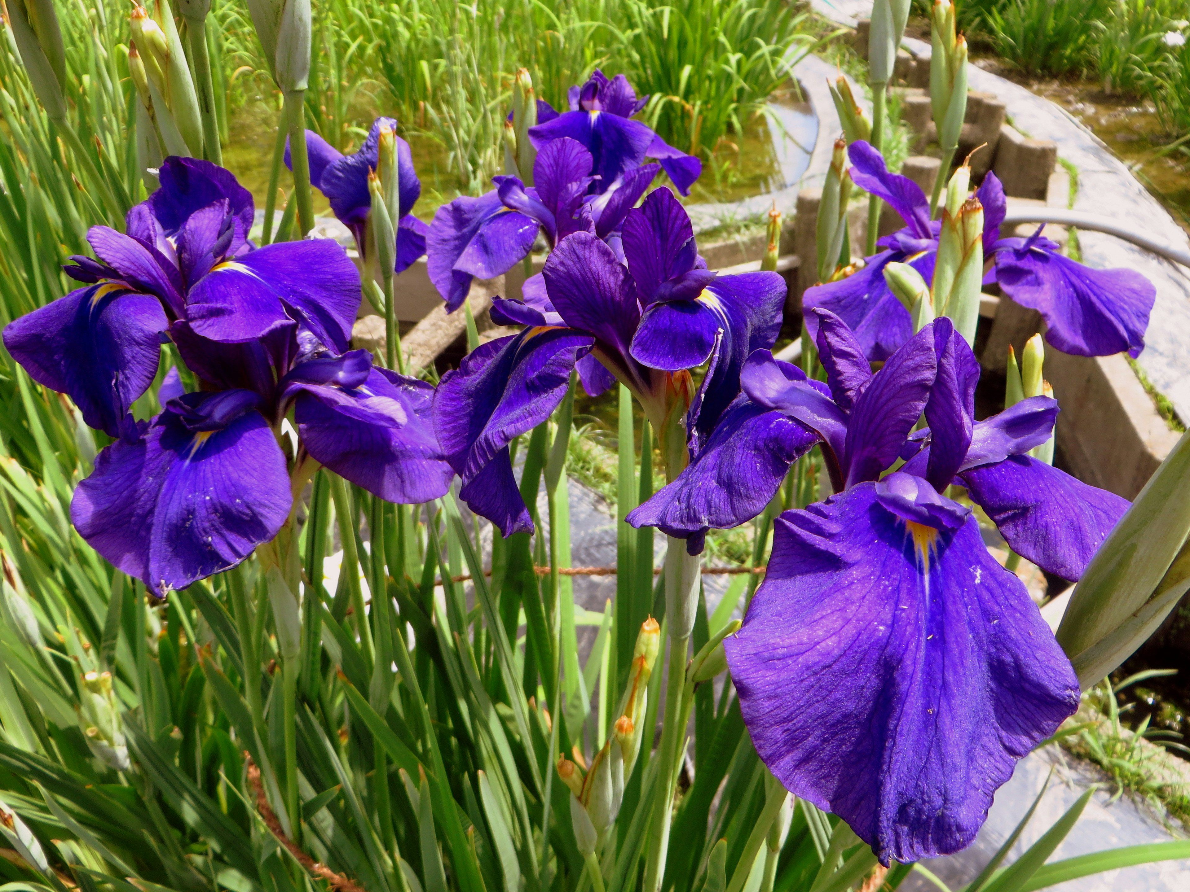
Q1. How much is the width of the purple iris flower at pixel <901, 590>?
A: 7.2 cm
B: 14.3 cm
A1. B

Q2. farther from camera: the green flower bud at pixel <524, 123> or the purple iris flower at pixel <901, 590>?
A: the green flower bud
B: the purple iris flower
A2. A

